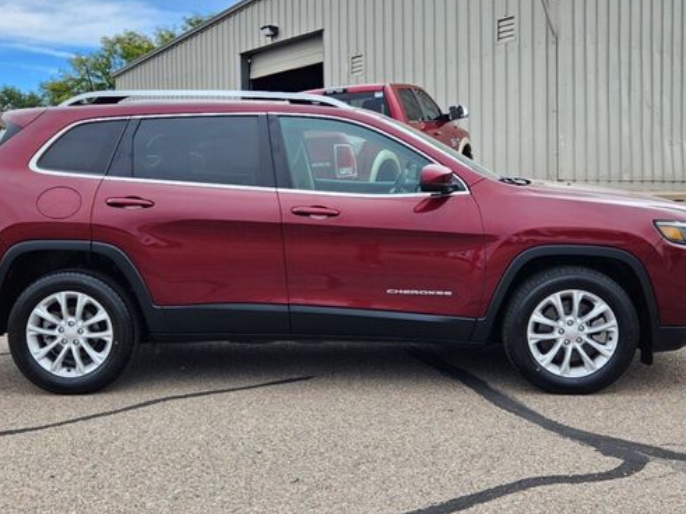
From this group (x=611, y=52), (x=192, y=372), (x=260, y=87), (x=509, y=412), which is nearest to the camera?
(x=509, y=412)

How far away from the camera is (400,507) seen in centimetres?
318

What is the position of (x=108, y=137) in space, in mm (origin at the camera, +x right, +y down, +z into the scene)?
(-1435, -730, 4929)

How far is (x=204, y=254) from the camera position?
474cm

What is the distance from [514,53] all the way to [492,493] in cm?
1456

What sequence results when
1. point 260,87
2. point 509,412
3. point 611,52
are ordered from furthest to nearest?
1. point 260,87
2. point 611,52
3. point 509,412

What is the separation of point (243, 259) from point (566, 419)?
6.54ft

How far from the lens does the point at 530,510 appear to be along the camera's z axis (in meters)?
3.16

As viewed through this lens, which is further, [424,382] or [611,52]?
[611,52]

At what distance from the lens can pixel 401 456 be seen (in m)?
3.75

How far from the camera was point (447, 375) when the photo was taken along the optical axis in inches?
206

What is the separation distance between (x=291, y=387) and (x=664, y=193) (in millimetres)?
14417

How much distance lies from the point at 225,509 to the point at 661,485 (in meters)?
1.79

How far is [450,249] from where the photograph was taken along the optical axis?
4686 millimetres

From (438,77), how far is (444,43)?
74cm

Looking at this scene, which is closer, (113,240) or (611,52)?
(113,240)

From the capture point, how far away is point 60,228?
15.5ft

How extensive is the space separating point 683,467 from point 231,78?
22334 millimetres

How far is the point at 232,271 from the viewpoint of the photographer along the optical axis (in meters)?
4.75

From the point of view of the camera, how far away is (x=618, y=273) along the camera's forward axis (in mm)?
4873

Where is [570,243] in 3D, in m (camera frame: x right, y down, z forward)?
(1.31, -0.08, 4.69)

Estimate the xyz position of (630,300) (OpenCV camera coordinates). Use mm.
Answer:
(1668, 255, 4750)

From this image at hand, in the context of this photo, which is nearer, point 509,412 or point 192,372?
point 509,412
